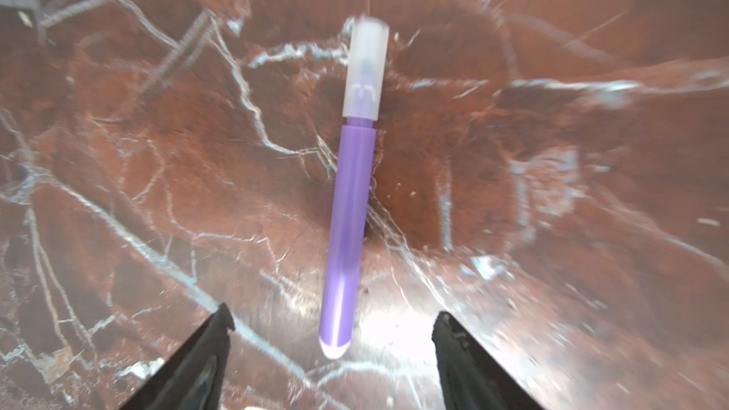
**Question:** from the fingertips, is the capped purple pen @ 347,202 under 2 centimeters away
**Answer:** Nope

